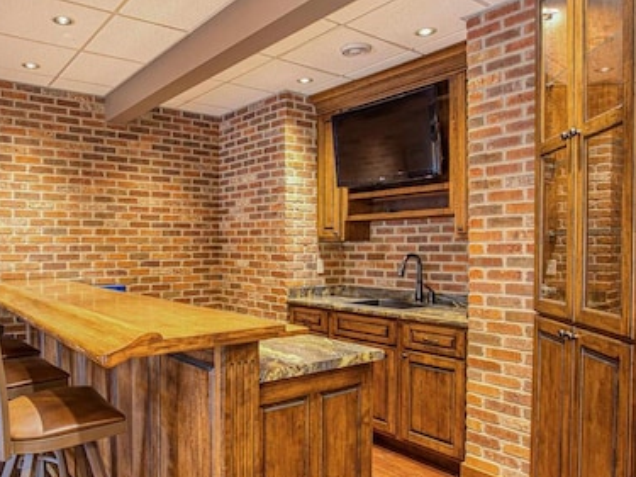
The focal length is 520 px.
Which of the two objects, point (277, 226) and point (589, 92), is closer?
point (589, 92)

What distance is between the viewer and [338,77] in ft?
13.0

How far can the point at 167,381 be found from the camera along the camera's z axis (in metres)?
1.76

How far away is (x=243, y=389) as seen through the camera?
1.57 metres

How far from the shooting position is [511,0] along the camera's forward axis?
9.56 feet

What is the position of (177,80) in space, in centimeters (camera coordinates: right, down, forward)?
(-91, -101, 330)

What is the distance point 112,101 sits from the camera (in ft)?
13.4

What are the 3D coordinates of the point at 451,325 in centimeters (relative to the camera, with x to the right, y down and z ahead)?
(76, 51, 312)

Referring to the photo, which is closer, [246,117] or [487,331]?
[487,331]

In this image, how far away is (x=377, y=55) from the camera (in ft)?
11.7

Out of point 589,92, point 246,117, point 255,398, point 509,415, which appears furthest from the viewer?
point 246,117

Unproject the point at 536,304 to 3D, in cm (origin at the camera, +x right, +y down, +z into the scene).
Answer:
(91, 29, 234)

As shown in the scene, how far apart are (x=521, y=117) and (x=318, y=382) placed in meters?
1.86

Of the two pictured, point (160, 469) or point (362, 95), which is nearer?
point (160, 469)

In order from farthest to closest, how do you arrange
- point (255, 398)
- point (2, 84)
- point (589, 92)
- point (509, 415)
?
point (2, 84) > point (509, 415) > point (589, 92) > point (255, 398)

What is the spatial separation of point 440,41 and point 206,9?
57.2 inches

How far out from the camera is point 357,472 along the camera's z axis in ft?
6.43

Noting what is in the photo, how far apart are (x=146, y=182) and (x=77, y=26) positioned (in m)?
1.75

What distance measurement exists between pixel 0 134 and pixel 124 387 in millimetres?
2672

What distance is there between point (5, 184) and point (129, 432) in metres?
2.59

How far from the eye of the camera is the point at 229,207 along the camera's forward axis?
4895 millimetres

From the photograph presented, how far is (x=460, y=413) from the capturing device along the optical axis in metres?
3.08

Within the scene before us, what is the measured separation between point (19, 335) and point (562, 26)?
3.81 metres
